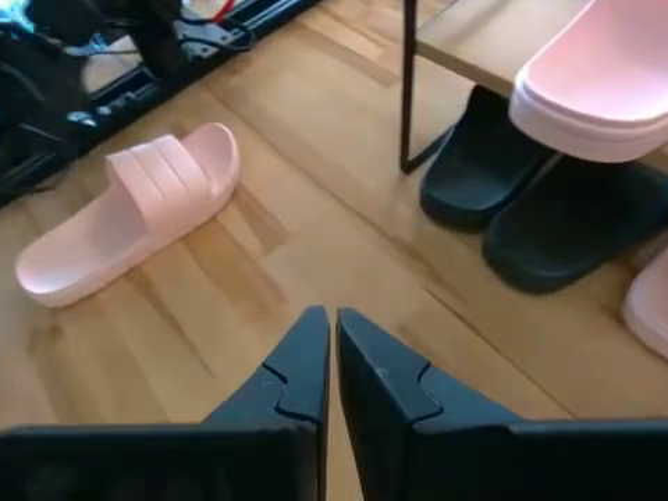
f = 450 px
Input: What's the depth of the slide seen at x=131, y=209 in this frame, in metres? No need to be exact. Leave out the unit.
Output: 0.45
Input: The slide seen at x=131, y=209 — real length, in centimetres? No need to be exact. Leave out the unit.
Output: 25
